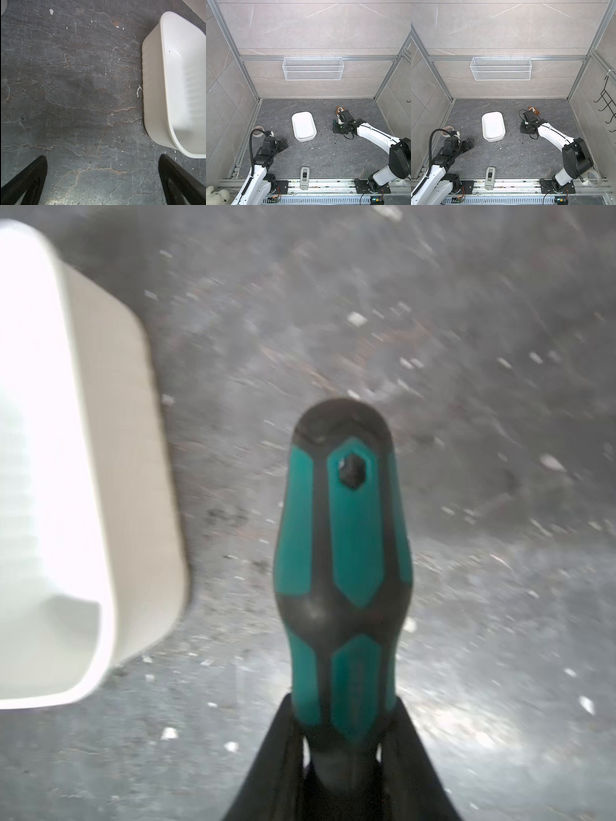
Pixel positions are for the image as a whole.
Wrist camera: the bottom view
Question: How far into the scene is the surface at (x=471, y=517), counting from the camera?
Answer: Looks like 6.6 inches.

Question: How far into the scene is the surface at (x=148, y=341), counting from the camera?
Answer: Looks like 10.0 inches.

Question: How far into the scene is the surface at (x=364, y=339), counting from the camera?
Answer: Looks like 7.4 inches.

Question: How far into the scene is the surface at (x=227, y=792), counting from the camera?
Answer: Looks like 9.4 inches.

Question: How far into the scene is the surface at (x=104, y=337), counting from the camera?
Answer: Looks like 8.5 inches.

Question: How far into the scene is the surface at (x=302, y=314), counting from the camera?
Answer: Looks like 8.0 inches.

